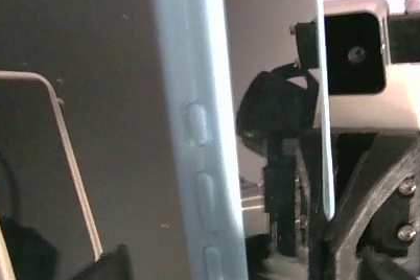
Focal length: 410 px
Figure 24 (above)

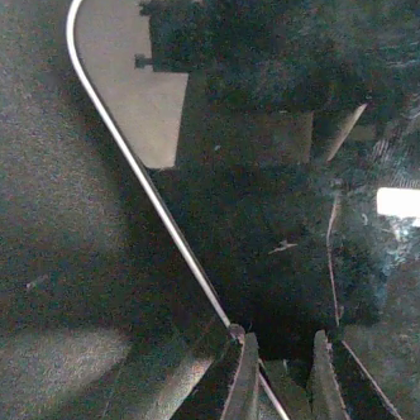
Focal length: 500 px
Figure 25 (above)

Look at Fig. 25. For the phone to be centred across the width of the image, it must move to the left.
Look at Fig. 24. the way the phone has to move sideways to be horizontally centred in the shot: right.
